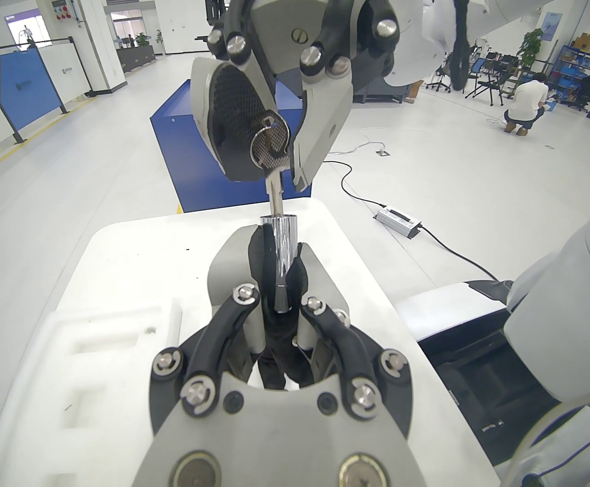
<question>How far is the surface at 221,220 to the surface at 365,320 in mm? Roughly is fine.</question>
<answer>Approximately 407 mm.</answer>
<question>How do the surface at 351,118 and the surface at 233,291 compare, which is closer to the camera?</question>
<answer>The surface at 233,291.</answer>
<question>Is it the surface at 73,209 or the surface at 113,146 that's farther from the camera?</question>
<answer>The surface at 113,146.</answer>
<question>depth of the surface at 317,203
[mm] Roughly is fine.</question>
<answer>Approximately 623 mm.</answer>
